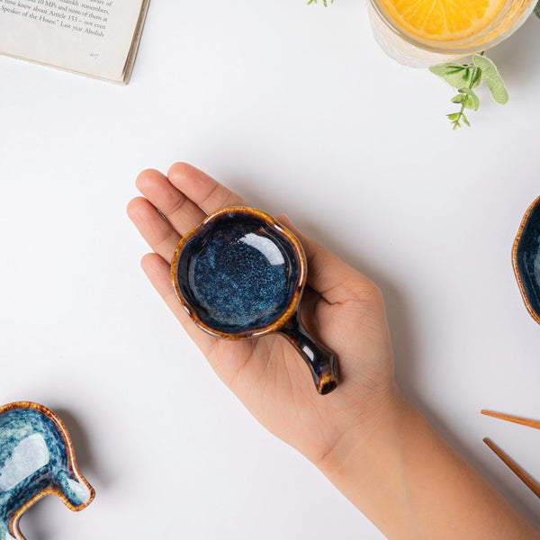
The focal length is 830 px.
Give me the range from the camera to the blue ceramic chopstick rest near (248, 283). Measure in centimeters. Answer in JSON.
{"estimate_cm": 41.8}
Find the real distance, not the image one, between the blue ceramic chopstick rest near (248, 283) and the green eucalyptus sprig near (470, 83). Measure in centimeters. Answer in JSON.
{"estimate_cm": 14.9}
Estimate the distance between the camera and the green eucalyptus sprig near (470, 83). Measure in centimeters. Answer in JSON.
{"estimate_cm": 41.0}
